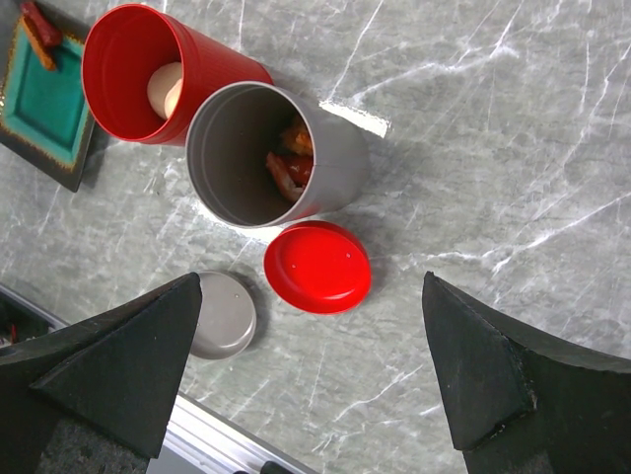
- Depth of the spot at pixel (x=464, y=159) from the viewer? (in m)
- about 0.37 meters
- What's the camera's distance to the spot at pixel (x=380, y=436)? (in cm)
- about 44 centimeters
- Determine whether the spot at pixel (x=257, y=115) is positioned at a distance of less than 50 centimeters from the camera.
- yes
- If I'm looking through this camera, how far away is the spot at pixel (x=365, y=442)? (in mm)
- about 449 millimeters
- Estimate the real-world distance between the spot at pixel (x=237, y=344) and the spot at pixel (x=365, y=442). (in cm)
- about 19 centimeters
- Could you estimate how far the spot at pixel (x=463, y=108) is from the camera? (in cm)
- about 36 centimeters
